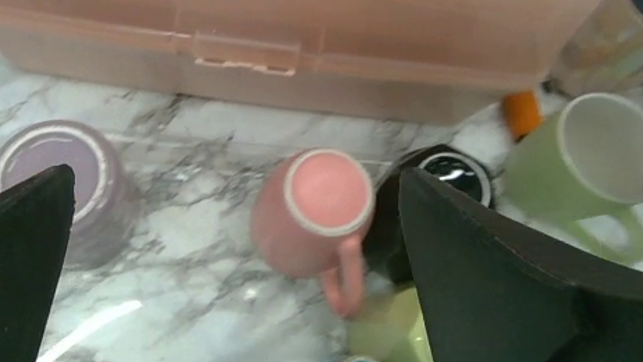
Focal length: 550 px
Which side of the pink mug at pixel (319,202), left or right in the camera view, faces away from the green mug at pixel (590,160)? -> left
Which side of the green mug at pixel (590,160), left or right from the camera's view, is farther from the pink mug at pixel (319,202) for a hand to reach in? -> right
